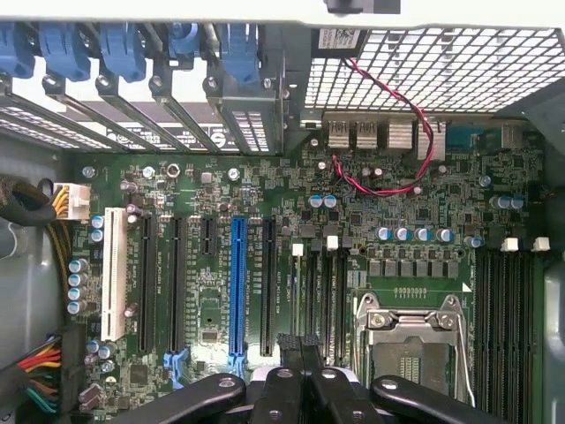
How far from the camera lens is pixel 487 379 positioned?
0.233 m

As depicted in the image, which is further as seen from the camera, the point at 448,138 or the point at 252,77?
the point at 448,138

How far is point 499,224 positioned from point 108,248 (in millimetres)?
264

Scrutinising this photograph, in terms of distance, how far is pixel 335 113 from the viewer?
8.08 inches

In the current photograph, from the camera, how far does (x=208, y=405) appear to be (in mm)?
82

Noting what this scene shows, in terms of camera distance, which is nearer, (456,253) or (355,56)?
(355,56)

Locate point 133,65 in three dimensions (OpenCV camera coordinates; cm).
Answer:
(-5.2, -5.3, 12.1)

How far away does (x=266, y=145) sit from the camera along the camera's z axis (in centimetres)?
20.8

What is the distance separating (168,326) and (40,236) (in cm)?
10.0

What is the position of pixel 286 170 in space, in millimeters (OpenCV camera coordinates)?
(3, -32, 240)

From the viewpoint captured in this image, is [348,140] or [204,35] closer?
[204,35]

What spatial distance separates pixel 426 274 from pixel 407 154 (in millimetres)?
81

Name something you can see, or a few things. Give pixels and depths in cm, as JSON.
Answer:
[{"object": "socket", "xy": [416, 339], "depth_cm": 23.3}]

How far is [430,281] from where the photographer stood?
0.778 ft

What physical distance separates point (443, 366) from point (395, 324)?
0.045 m

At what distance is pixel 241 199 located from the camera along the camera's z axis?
0.786 ft

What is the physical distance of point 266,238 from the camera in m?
0.230

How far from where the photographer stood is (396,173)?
0.239m
